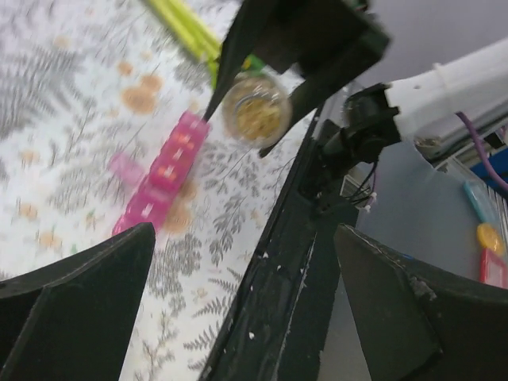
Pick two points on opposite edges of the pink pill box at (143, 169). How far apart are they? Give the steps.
True size ~ 8.7 cm
Opposite edges: (114, 155), (179, 187)
Size in the image = sqrt((179 - 114)**2 + (187 - 155)**2) = 72 px
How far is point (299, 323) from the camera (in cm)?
38.0
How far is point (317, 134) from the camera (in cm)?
56.6
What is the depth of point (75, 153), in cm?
34.4
